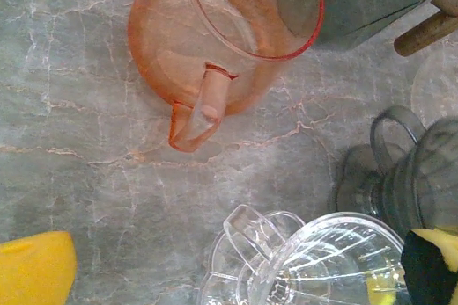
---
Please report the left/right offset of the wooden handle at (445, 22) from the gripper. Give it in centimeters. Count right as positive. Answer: +15.6
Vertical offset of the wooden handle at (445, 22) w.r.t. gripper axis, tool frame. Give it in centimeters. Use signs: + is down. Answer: -2.6
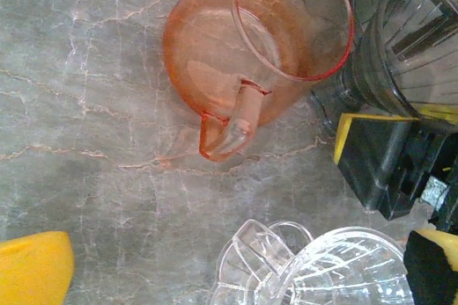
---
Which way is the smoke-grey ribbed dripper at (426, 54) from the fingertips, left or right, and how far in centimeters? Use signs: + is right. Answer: +14.5
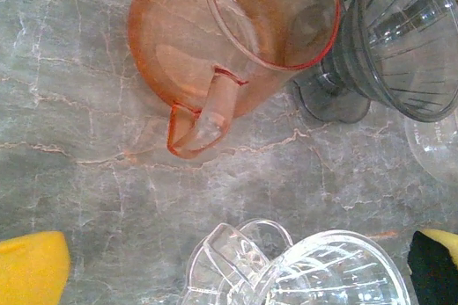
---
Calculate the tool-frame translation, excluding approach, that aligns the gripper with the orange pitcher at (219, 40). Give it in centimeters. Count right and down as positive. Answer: (-0.8, -3.8)
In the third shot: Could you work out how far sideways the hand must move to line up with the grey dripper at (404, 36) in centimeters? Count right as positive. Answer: +12.2
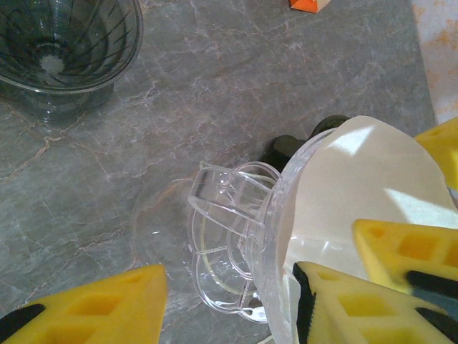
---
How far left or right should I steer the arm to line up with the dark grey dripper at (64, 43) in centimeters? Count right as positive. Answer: -13.2
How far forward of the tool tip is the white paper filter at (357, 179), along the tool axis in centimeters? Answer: 5.2
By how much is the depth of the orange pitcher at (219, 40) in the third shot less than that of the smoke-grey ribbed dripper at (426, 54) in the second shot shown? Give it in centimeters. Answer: 11.6
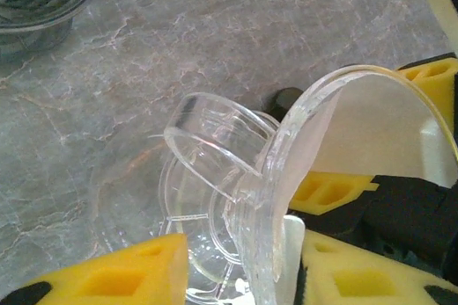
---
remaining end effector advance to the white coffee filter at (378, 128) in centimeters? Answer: 4.8
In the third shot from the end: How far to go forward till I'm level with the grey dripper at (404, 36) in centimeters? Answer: 18.7
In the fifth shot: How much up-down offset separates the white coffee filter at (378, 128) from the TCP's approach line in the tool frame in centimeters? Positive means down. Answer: -1.2
